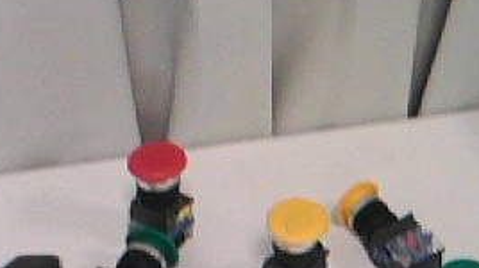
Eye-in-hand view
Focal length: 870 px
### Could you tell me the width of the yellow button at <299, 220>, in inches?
~1.5 inches

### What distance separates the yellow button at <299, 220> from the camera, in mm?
~533 millimeters

